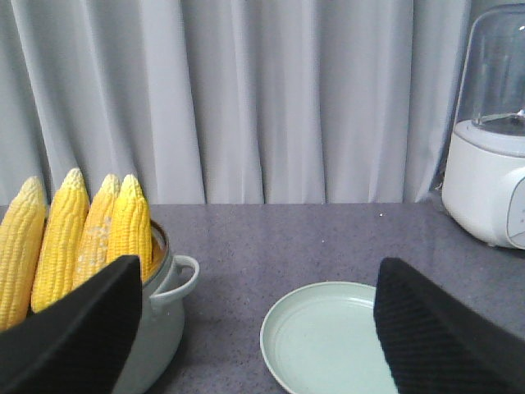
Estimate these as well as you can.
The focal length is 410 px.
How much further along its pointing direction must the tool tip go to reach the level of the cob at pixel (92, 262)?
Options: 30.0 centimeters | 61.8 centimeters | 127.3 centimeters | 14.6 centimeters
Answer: 30.0 centimeters
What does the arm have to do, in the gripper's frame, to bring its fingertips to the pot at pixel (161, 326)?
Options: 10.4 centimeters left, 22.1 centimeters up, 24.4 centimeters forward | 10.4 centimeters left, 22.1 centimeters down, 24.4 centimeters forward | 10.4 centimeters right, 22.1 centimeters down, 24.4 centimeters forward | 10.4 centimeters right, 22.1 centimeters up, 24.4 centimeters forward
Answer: 10.4 centimeters left, 22.1 centimeters down, 24.4 centimeters forward
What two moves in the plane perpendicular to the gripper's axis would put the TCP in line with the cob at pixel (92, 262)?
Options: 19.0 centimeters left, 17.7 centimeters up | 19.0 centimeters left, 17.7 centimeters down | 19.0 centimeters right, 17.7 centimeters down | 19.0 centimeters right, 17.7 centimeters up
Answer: 19.0 centimeters left, 17.7 centimeters down
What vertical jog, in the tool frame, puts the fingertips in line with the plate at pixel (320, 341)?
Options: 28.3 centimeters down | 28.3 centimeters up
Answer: 28.3 centimeters down
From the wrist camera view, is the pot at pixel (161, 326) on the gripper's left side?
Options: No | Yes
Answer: Yes
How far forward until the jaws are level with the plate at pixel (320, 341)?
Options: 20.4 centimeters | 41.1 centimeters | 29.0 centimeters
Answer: 29.0 centimeters
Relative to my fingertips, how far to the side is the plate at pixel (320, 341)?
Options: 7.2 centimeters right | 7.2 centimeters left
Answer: 7.2 centimeters right
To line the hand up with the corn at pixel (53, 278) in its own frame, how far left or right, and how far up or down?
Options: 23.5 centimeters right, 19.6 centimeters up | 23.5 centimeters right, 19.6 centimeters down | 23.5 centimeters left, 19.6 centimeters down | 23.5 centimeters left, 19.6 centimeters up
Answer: 23.5 centimeters left, 19.6 centimeters down
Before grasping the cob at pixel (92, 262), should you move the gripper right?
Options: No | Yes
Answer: No
